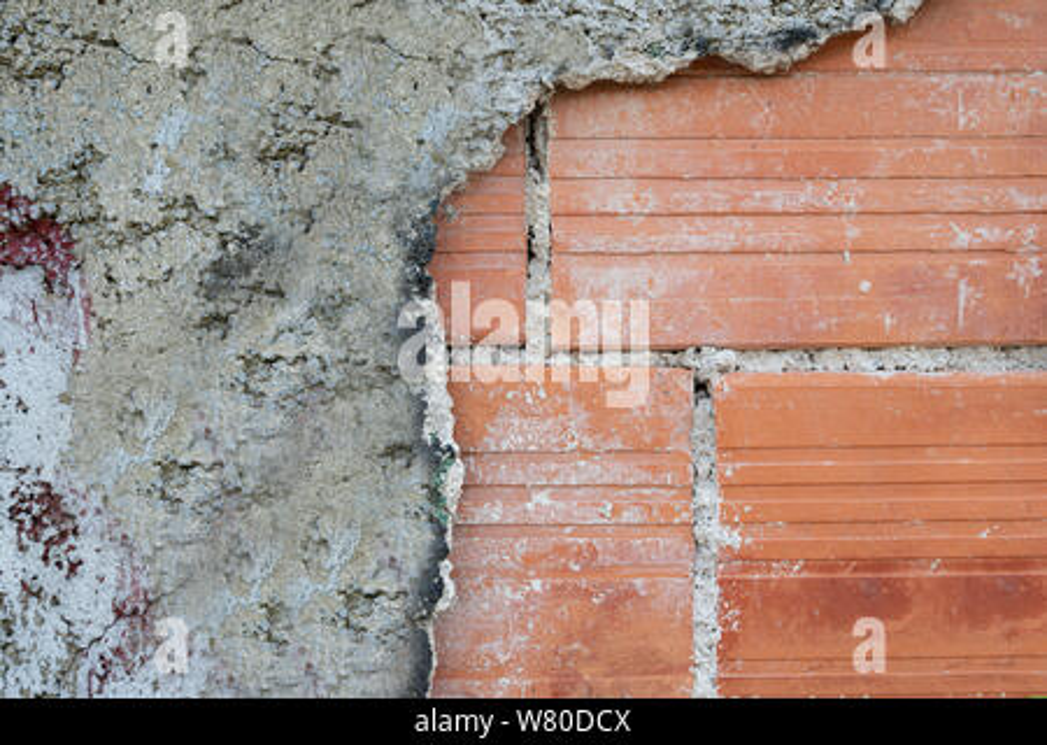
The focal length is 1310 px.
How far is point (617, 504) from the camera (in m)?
0.777
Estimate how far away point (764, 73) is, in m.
0.765
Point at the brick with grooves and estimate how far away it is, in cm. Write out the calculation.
Position in the image: (571, 543)
Edge pixels: (554, 694), (587, 382)
Apparent size = sqrt((587 - 554)**2 + (694 - 382)**2) = 314 px
Physical size ~ 18.5 cm
Distance = focal length * physical size / apparent size = 1310 * 18.5 / 314 = 77.2 cm
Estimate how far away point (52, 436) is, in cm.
73.5
